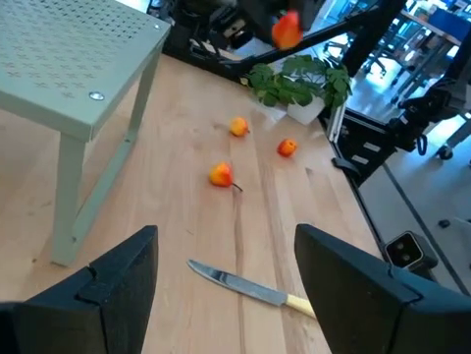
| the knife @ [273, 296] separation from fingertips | 24.4cm |
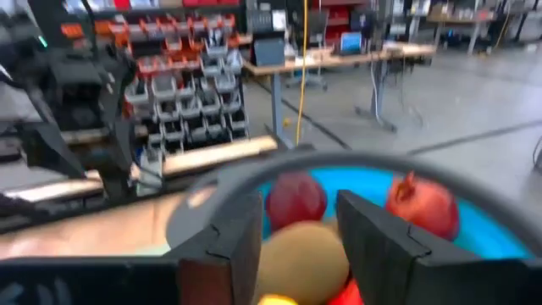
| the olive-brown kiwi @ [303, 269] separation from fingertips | 5.9cm |
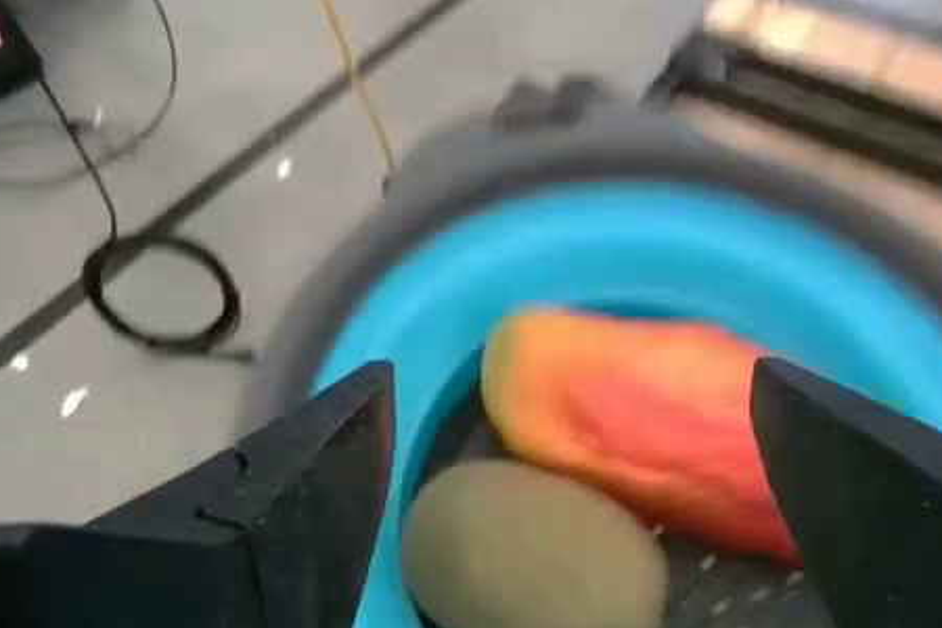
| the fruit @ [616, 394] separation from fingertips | 7.8cm |
